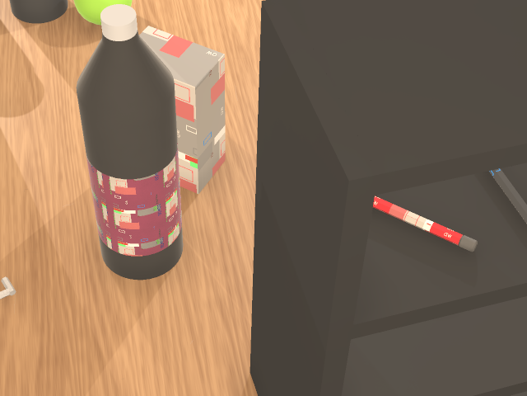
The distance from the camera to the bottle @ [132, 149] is 0.889 meters.
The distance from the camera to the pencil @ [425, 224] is 0.687 meters.
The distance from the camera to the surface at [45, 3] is 1.291 meters.
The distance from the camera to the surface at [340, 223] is 0.559 meters.
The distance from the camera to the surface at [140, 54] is 0.849 meters.
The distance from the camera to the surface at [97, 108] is 0.861 meters.
